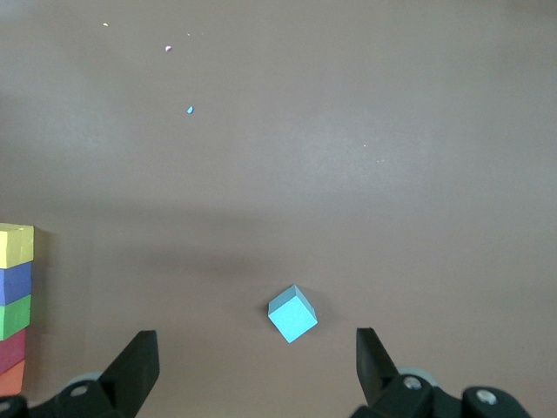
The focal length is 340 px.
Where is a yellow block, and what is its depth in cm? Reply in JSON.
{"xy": [16, 237], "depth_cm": 56.0}
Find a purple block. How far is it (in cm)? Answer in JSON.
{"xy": [14, 278], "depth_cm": 56.4}
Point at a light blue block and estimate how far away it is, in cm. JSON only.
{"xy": [292, 315], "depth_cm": 54.3}
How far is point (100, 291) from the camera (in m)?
0.605
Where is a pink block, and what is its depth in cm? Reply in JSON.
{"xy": [16, 343], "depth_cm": 58.9}
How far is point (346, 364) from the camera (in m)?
0.611
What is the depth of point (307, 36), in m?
0.562
